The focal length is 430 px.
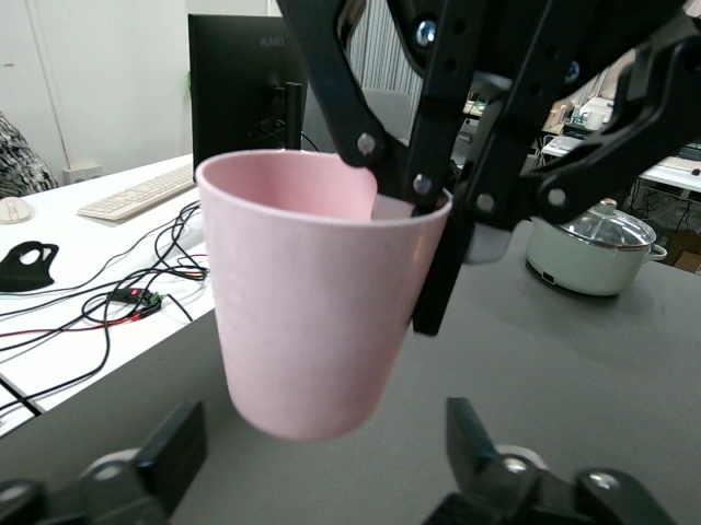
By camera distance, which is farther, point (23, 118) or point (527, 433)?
point (23, 118)

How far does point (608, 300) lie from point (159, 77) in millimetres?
2419

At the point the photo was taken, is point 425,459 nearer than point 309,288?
No

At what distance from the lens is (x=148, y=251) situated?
913 millimetres

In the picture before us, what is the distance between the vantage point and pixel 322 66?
4.99 inches

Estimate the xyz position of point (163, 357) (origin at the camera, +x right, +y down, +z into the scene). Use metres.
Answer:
(-0.297, 0.141, 0.660)

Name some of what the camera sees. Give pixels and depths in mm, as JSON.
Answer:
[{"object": "cup", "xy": [312, 294], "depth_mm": 125}]

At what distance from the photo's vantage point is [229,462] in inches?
20.77

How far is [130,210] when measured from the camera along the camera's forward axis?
1037mm

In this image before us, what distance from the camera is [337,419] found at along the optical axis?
0.519 ft

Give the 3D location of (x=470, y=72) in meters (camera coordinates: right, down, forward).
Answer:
(0.033, -0.055, 0.119)

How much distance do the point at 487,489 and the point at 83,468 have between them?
0.57m

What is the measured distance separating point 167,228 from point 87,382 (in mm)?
474

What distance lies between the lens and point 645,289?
39.56 inches

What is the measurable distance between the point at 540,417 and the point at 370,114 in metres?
0.65

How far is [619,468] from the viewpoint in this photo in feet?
1.91

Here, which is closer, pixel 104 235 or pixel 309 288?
pixel 309 288

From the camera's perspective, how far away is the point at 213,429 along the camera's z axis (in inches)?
22.18
